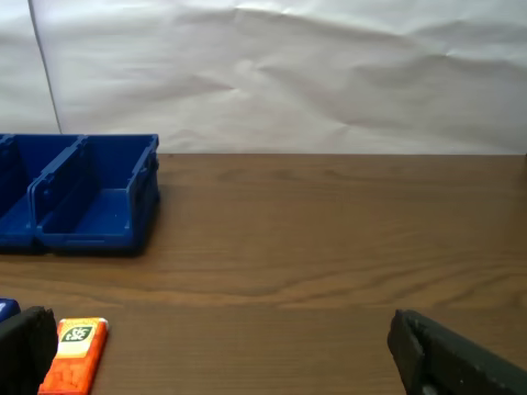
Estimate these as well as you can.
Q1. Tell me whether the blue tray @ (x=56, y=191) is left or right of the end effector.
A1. left

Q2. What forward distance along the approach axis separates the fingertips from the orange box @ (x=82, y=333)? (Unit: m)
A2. 0.102

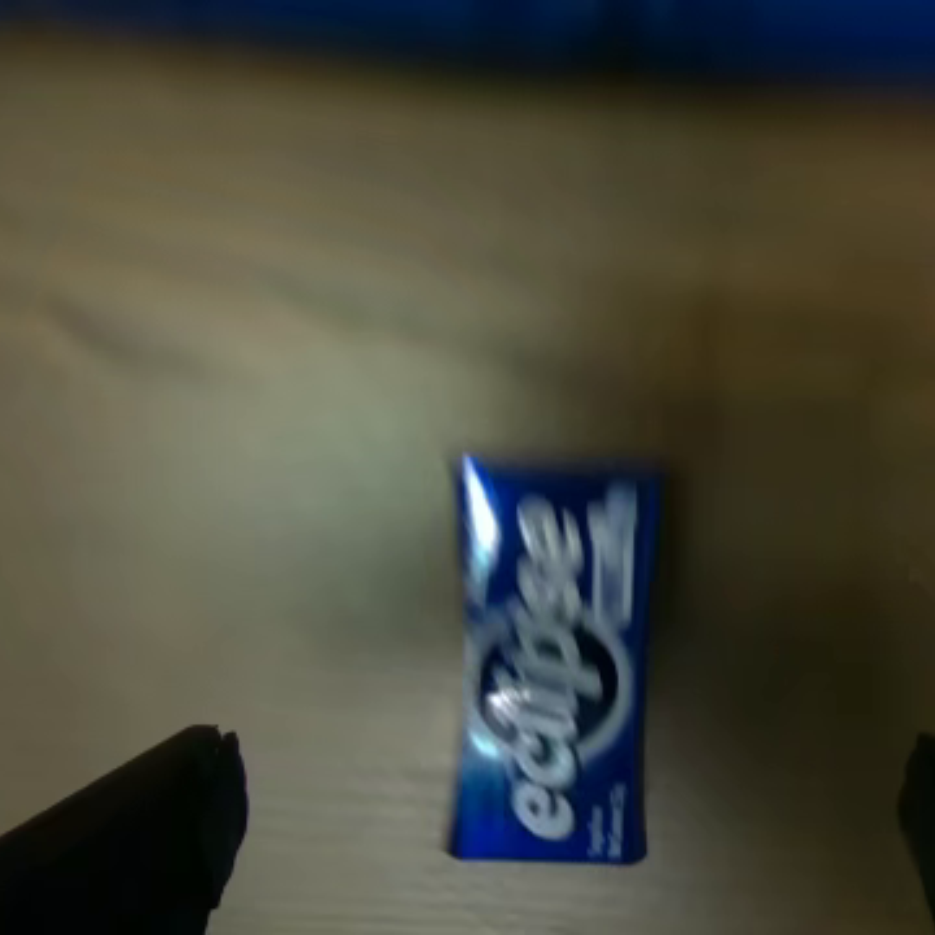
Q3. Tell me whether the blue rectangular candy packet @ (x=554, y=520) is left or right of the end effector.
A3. left

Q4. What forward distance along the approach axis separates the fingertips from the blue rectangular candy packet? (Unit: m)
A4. 0.091

